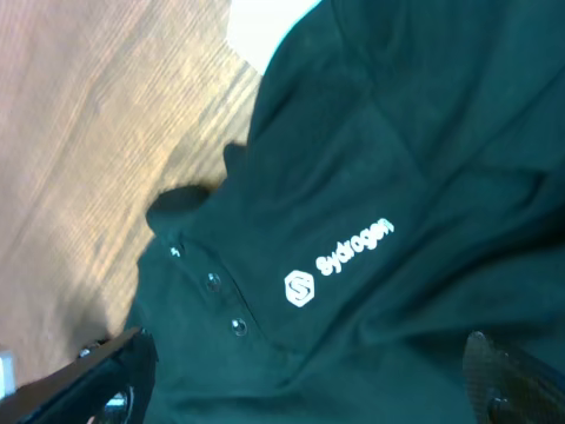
**Checking: how far is point <392, 312> from my camera right now?
[A] 0.120m
[B] 0.257m**
B

**When you look at this photo, can you tell me which of the two, point <104, 38> or point <319, 211>, is positioned farther away from the camera that took it?
[A] point <104, 38>
[B] point <319, 211>**
A

**How far does point <42, 286> lie from the point of view of this shot?
[A] 0.493m
[B] 1.060m
[C] 0.229m**
A

**How far from the camera would you say point <458, 267> is?
[A] 0.232m
[B] 0.143m**
A

**Can you measure point <458, 267> to point <42, 286>?
[A] 0.240m
[B] 0.487m
[C] 0.119m**
B

